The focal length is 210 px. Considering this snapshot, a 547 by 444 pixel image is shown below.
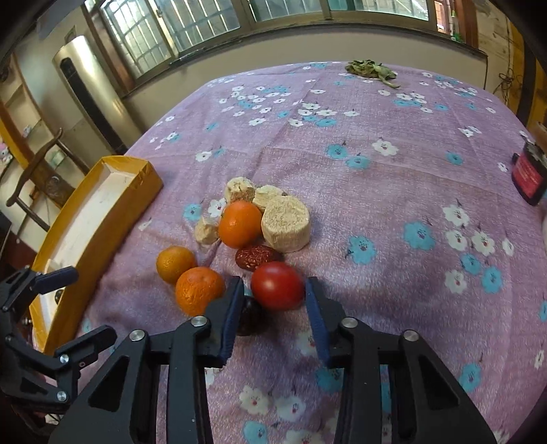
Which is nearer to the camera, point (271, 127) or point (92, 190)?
point (271, 127)

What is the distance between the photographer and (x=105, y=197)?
289mm

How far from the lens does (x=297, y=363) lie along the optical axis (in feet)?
0.345

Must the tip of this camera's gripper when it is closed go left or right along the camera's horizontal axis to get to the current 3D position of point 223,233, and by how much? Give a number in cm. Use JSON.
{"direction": "left", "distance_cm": 3.6}

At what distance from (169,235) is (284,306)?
13.9cm

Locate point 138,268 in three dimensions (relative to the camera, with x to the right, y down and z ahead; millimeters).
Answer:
(-134, 41, 179)

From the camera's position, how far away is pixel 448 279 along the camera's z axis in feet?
0.339

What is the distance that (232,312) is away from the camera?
3.49 inches

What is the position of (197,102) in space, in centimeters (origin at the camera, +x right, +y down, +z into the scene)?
(-17.8, -30.0, 41.6)

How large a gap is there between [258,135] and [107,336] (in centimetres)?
26.5

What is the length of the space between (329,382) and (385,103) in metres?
0.338

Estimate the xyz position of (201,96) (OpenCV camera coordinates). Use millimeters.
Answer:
(-180, -334, 437)

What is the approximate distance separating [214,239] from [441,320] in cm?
18.1

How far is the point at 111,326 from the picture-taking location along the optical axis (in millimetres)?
148

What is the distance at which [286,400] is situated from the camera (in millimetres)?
93

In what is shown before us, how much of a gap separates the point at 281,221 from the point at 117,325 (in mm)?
187

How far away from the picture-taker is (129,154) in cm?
38.0

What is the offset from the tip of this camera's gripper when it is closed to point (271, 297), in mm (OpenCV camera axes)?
(-1, 2, -18)

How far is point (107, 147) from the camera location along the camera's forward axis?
1.388 m

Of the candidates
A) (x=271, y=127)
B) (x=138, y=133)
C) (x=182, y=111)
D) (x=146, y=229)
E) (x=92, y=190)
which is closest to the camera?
(x=146, y=229)

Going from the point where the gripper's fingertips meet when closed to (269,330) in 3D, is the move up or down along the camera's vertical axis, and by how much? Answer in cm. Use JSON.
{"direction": "down", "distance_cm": 2.8}

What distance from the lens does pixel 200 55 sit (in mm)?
964

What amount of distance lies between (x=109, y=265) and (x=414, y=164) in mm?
352

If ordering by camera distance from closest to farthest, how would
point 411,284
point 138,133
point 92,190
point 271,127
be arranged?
point 411,284
point 271,127
point 92,190
point 138,133

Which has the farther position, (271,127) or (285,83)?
(285,83)

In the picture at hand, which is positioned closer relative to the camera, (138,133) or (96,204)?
(96,204)

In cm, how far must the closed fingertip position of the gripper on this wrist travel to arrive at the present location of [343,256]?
5.1
